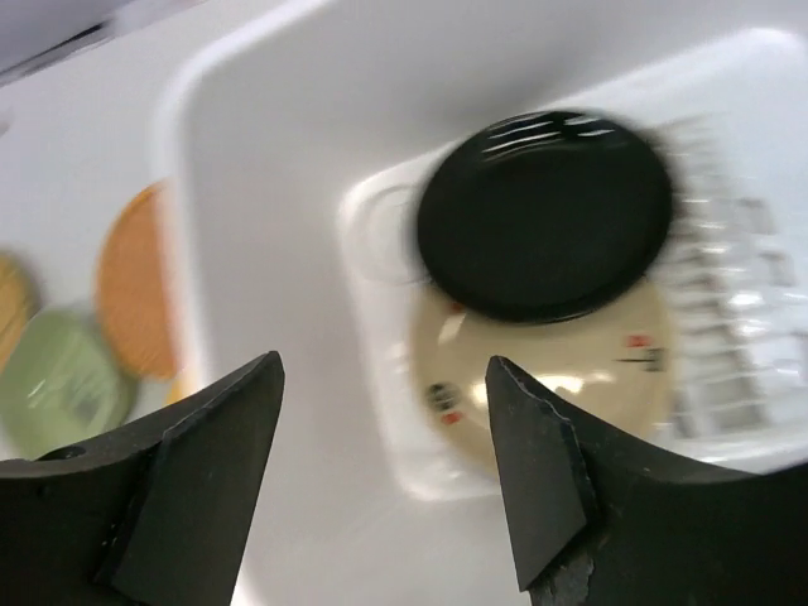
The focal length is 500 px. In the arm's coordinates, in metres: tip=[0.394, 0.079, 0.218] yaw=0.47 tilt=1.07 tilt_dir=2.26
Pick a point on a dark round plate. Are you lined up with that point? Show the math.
Dark round plate: at (546, 215)
Where the gripper would land if it went straight down: (501, 372)
Error right in the image ≈ 0.035 m
Error up in the image ≈ 0.088 m
Image right, in the arm's axes = (cos(yaw), sin(yaw)) = (cos(0.47), sin(0.47)) = (0.892, 0.453)
Image up, in the arm's axes = (-sin(yaw), cos(yaw)) = (-0.453, 0.892)
Move = error right × image right + error up × image up = 0.035 × (0.892, 0.453) + 0.088 × (-0.453, 0.892) = (-0.009, 0.094) m
New position = tip + move = (0.394, 0.079) + (-0.009, 0.094) = (0.385, 0.173) m
Distance to move = √((-0.009)² + 0.094²) = 0.094 m
Lined up (within 0.02 m)? 0.094 ≥ 0.02, so no
